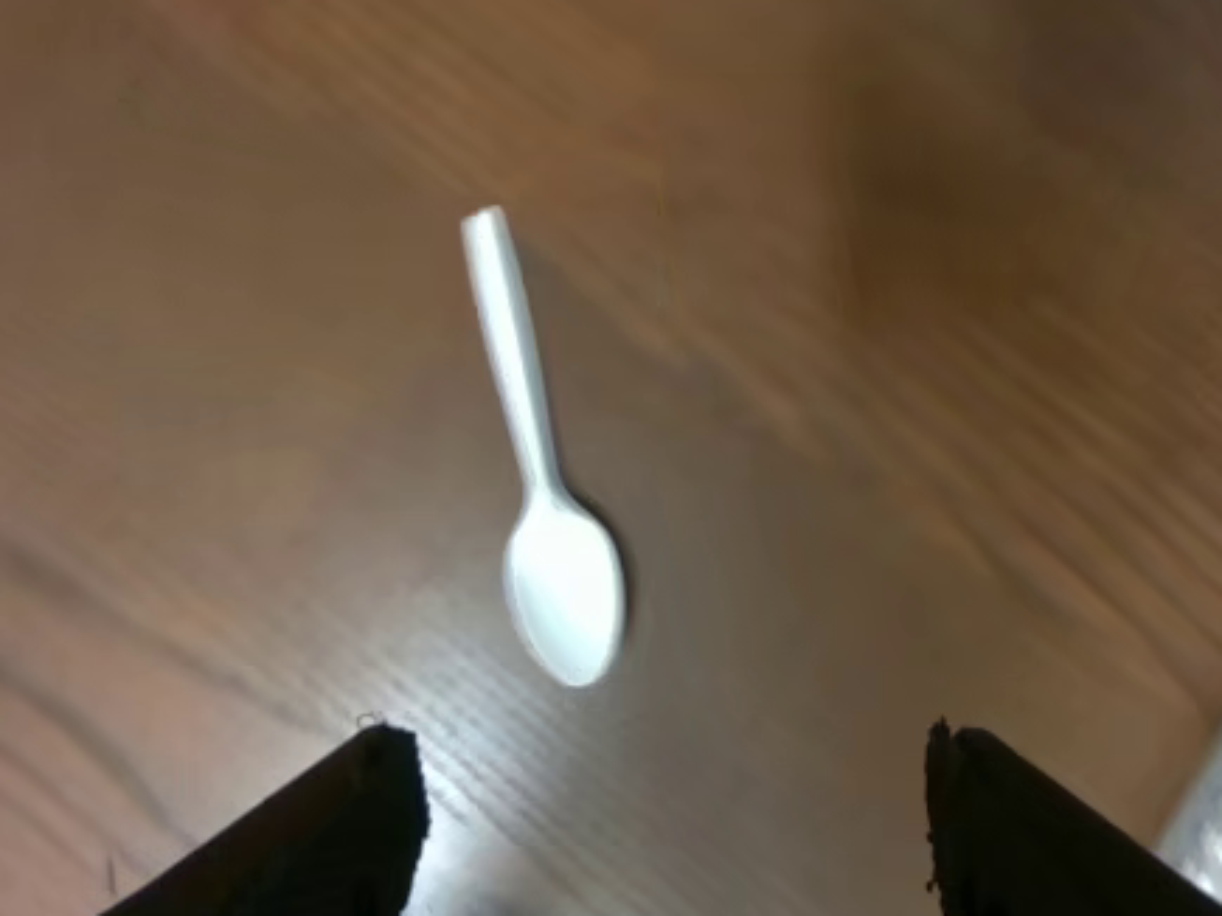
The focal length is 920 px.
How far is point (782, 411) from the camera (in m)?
0.32
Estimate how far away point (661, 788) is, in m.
0.33
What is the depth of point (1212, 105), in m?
0.32
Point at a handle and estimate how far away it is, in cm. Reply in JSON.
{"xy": [504, 313], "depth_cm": 32.5}
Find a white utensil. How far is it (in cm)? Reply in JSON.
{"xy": [560, 566], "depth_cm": 31.8}
